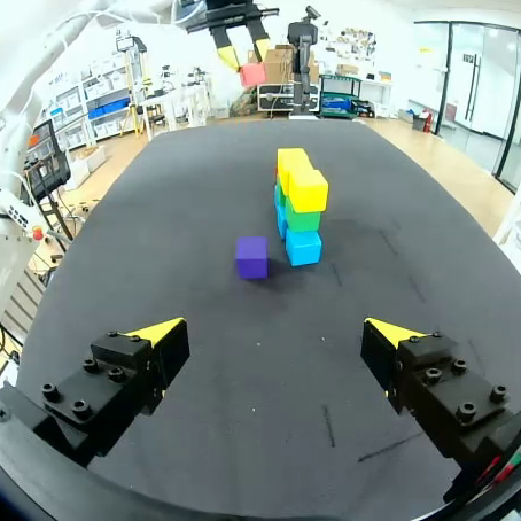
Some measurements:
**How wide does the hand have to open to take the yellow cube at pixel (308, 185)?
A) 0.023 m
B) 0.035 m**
B)

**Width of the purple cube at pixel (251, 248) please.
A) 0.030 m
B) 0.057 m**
A)

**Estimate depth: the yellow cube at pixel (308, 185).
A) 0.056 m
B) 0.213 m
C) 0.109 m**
B)

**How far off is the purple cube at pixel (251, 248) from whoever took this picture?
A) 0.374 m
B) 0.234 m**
B)

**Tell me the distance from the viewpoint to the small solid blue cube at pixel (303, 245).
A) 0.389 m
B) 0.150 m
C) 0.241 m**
C)

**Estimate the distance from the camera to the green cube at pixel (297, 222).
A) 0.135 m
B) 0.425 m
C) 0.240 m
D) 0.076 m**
C)

